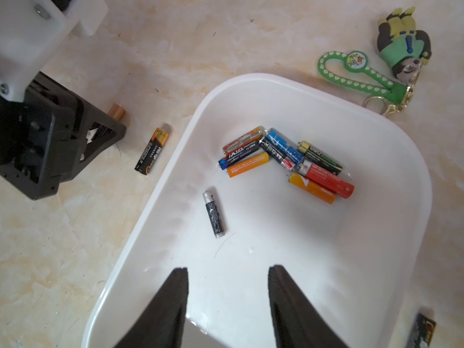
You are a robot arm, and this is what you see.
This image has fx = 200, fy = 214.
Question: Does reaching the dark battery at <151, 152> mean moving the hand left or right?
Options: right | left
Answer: left

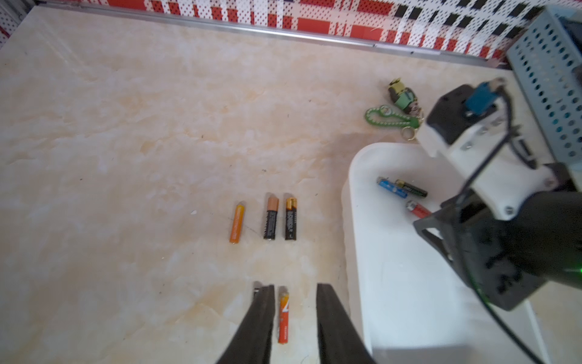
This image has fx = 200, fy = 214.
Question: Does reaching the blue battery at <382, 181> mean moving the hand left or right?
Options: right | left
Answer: right

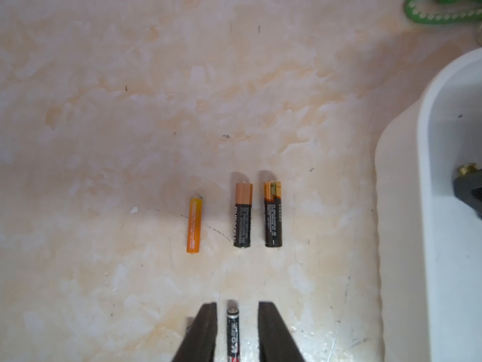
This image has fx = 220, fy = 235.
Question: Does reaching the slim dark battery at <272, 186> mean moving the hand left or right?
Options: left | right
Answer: right

